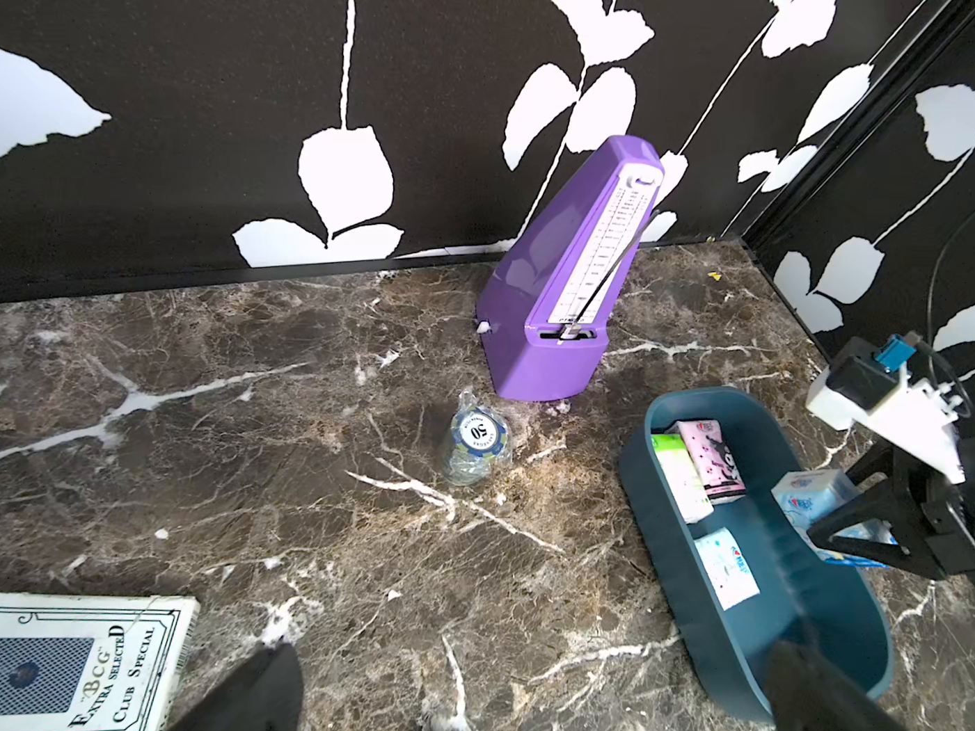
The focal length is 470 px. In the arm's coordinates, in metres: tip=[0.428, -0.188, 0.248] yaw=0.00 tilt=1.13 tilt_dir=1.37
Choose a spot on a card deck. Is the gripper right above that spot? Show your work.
Card deck: at (39, 680)
Spot straight below the gripper: (391, 729)
Gap right in the image ≈ -0.161 m
Gap up in the image ≈ 0.014 m
Image right, in the arm's axes = (cos(yaw), sin(yaw)) = (cos(0.00), sin(0.00)) = (1.000, 0.000)
Image up, in the arm's axes = (-sin(yaw), cos(yaw)) = (0.000, 1.000)
Move = gap right × image right + gap up × image up = -0.161 × (1.000, 0.000) + 0.014 × (0.000, 1.000) = (-0.161, 0.014) m
New position = tip + move = (0.428, -0.188) + (-0.161, 0.014) = (0.267, -0.174) m
Length of the move = √((-0.161)² + 0.014²) = 0.162 m
Lined up (within 0.02 m)? 0.162 ≥ 0.02, so no
